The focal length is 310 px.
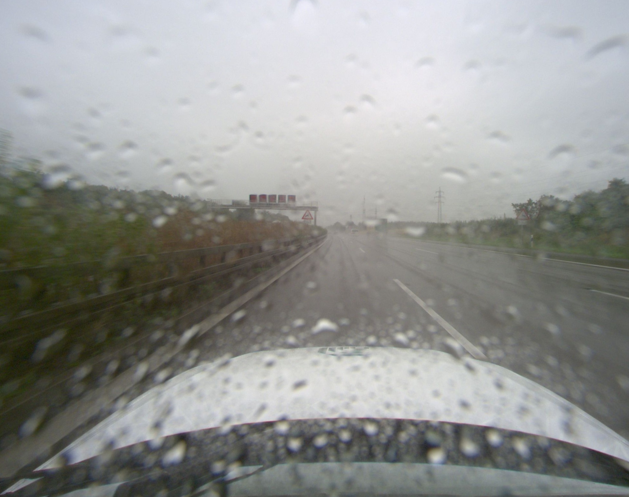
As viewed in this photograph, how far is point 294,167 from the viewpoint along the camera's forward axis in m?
29.9

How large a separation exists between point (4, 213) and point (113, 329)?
2009 millimetres

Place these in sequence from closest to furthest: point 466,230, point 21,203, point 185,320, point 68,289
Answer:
point 21,203, point 68,289, point 185,320, point 466,230

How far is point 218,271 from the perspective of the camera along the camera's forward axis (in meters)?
7.81

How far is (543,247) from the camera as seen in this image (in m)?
20.5

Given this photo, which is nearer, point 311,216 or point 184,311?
point 184,311

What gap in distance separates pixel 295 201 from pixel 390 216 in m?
34.7

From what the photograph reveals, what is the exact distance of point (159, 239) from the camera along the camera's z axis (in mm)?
5855

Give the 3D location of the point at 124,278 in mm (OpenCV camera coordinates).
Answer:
(-2837, 430, 4998)

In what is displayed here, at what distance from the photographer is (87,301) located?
3.89 meters

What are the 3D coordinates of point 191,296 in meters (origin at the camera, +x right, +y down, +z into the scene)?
(-2.42, 0.92, 6.51)

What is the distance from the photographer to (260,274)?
10269 millimetres

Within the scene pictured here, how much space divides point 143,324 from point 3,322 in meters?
1.89

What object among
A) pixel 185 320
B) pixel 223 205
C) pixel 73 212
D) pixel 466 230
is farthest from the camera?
pixel 223 205

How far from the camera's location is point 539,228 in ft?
90.8

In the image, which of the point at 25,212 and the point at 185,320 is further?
the point at 185,320

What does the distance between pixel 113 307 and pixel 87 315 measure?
0.33 m

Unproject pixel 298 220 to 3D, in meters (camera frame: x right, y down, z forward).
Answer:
(-1.42, -2.77, 30.78)

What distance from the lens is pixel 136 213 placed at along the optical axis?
542cm

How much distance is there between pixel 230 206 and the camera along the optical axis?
2442 inches

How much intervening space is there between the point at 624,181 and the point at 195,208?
28.1 meters

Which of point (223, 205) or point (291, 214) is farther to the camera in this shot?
point (223, 205)

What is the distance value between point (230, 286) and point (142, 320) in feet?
10.7
